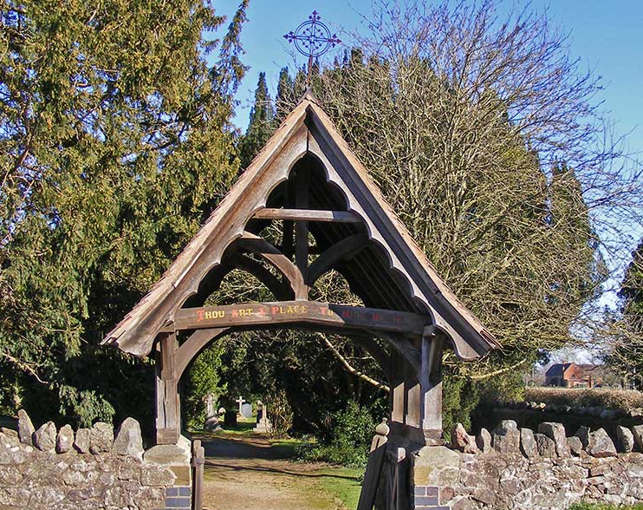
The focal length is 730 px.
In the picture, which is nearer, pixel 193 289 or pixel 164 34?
pixel 193 289

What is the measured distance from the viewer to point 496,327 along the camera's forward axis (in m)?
16.1

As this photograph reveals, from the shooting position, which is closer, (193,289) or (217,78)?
(193,289)

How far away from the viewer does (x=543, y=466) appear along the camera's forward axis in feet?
28.1

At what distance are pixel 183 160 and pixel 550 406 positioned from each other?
13.9m

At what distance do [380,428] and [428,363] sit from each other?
8.92 feet

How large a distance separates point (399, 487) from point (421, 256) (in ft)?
8.94

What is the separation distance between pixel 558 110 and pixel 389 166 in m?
4.44

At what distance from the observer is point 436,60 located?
703 inches

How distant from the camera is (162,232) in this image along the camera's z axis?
45.1ft

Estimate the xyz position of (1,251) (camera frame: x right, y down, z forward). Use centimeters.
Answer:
(-500, -5, 1133)

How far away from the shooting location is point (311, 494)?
15.4m

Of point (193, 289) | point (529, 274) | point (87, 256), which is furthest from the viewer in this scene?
point (529, 274)

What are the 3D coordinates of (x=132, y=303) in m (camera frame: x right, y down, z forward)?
(-3.48, 0.88, 13.39)

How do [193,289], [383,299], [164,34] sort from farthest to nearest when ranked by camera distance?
1. [164,34]
2. [383,299]
3. [193,289]

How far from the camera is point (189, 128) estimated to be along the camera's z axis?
50.2ft

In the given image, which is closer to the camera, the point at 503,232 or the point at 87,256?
the point at 87,256

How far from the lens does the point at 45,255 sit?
11.5 meters

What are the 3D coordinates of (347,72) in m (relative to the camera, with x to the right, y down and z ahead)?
(0.68, -4.88, 19.59)

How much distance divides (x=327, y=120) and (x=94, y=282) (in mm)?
6908

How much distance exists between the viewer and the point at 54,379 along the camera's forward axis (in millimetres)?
12685

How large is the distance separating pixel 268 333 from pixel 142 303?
1405 cm

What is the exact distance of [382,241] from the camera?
7878 millimetres
